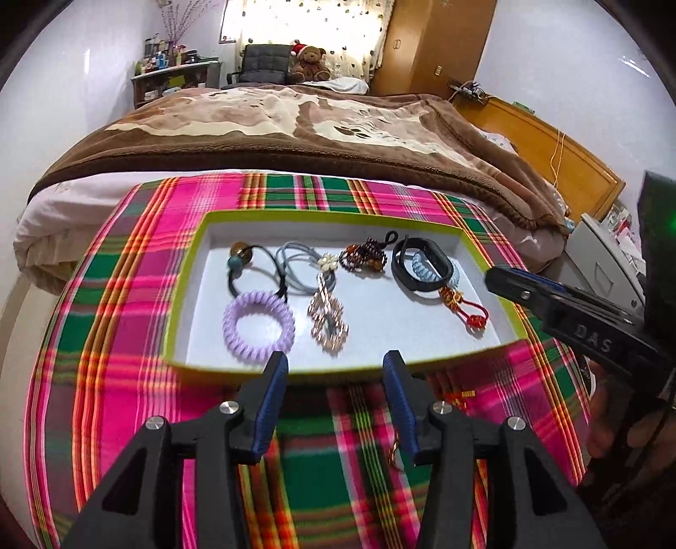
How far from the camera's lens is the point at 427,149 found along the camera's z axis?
771mm

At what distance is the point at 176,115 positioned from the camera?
1.915 feet

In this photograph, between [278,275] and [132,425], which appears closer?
[132,425]

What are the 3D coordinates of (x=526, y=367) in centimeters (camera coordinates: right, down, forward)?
(19.4, 7.7, 20.1)

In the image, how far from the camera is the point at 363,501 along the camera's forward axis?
0.388 feet

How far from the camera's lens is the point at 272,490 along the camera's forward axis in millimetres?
114

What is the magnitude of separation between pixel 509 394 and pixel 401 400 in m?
0.171

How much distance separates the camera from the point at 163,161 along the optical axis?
37.6 centimetres

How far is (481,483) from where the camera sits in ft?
0.418

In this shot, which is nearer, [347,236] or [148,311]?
[148,311]

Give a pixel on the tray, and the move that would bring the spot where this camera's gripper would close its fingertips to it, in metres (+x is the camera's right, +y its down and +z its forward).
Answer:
[401,320], offset (0.056, -0.010, 0.079)

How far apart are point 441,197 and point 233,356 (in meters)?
0.381

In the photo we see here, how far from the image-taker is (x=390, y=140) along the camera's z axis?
0.765m

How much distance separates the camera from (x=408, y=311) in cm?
21.8

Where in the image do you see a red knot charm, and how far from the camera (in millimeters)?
(463, 304), 237 millimeters

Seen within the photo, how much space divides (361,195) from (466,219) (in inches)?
6.66

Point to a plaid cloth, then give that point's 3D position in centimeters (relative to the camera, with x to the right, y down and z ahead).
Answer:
(127,338), at (-15.8, 3.6, 15.0)

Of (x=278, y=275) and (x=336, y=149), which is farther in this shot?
(x=336, y=149)

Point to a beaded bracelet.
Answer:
(363, 257)

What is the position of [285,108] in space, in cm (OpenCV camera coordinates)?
(-19.5, -73.2, 84.6)

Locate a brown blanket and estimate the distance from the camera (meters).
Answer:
(296, 126), 0.672 meters

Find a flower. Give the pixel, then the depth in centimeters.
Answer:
[304,266], 22.8 centimeters

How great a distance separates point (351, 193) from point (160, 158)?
1.256 feet
